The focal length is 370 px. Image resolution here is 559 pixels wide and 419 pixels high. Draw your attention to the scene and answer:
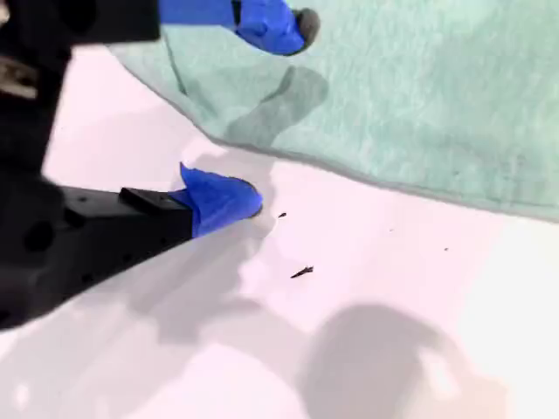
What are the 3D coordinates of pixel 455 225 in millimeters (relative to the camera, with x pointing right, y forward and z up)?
(55, 133, -9)

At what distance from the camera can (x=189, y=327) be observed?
150mm

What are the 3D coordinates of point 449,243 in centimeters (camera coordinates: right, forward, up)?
(5.2, 13.2, -1.6)

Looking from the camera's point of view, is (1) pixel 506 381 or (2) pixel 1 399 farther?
(2) pixel 1 399

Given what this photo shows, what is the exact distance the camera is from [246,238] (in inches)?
5.95

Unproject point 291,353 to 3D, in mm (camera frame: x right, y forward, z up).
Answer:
(-3, 138, -61)

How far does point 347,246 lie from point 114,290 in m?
0.101

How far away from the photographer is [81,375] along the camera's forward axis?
0.517 ft

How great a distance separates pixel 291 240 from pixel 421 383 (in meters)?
0.068

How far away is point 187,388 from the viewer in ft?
0.476

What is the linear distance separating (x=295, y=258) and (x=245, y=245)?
0.85 inches

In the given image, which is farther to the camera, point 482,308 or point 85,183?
point 85,183

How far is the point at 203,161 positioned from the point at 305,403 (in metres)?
0.111

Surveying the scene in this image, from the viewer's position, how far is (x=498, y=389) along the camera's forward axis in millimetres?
120

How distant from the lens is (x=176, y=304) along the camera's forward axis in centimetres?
15.3

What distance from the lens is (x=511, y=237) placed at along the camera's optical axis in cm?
12.8

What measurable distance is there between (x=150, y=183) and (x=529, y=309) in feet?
0.504

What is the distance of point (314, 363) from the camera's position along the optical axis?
13.5 centimetres

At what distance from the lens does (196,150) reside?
0.165 m
